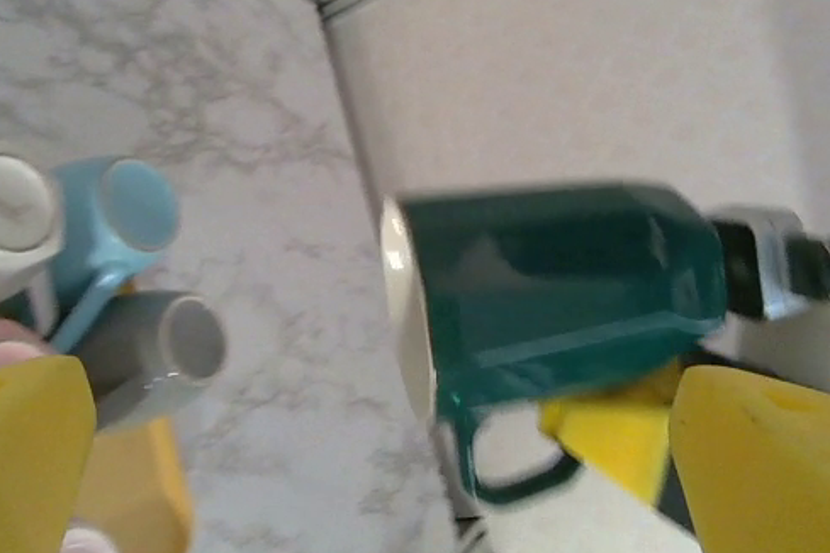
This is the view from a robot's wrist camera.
Q1. Suppose a fan blew on the handle @ (566,467) from the side that faces the centre of the picture. Which way would it get pushed, right or left?
A1. right

Q2. Seen from the wrist camera, if the dark green mug @ (532,294) were carried over to a box held by the gripper, which way would the dark green mug @ (532,294) move, left or right?
A2. left

Q3. Gripper yanks the handle @ (566,467) sideways, camera view: which way does it go, left or right?
A3. left

